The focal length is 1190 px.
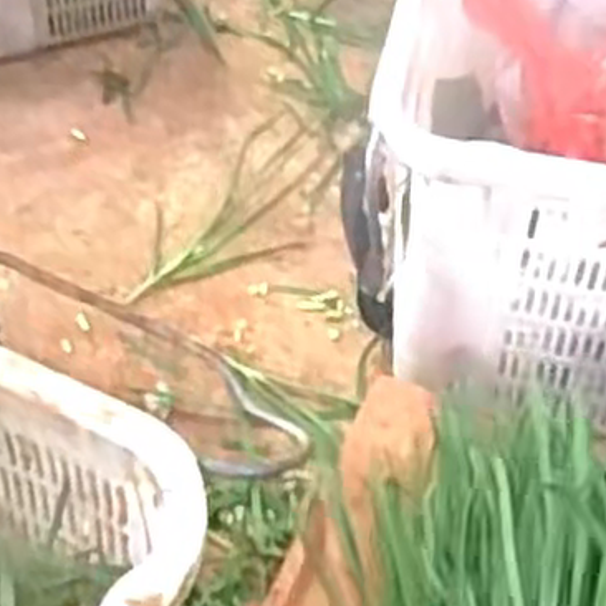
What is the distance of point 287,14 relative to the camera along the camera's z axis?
1586 millimetres

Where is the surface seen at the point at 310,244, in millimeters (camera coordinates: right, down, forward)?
(8, -65, 1314)

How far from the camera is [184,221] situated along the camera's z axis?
1316 millimetres

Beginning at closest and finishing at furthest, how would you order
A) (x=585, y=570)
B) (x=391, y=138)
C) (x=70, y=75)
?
1. (x=585, y=570)
2. (x=391, y=138)
3. (x=70, y=75)

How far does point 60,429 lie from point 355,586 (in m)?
0.198

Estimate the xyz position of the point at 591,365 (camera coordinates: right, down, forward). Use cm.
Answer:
(25.1, 5.3, 104.9)

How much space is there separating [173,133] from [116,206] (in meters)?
0.144

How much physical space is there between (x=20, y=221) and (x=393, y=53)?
519 mm

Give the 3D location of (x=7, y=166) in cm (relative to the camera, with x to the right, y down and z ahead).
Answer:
(-33.8, -15.6, 134.8)

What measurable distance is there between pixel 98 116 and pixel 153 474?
84.5cm

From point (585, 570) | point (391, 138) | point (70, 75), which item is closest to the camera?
point (585, 570)

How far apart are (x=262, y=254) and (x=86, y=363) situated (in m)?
0.231

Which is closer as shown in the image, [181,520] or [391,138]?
[181,520]

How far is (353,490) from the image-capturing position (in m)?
0.771

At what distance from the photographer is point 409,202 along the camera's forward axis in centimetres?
91.4

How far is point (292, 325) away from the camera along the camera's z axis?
123.4cm

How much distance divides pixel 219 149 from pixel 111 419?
2.433ft

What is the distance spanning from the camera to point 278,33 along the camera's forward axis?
1560mm

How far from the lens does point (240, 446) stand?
3.709 feet

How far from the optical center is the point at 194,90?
1.479 m

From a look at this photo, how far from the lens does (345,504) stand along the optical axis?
765 millimetres
